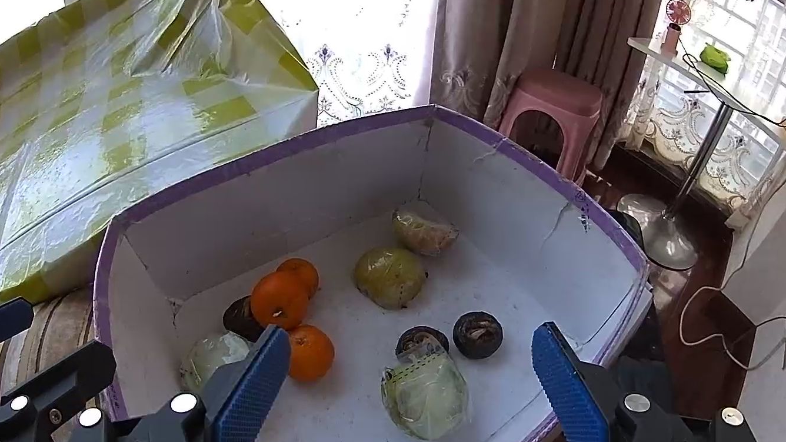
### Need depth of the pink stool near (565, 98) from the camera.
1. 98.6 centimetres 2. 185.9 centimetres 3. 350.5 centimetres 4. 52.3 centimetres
1

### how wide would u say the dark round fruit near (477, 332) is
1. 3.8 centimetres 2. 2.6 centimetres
1

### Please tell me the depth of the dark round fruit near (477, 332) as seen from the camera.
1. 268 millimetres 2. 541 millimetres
1

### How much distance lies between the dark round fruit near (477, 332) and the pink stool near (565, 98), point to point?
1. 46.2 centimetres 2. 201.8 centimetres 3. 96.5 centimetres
3

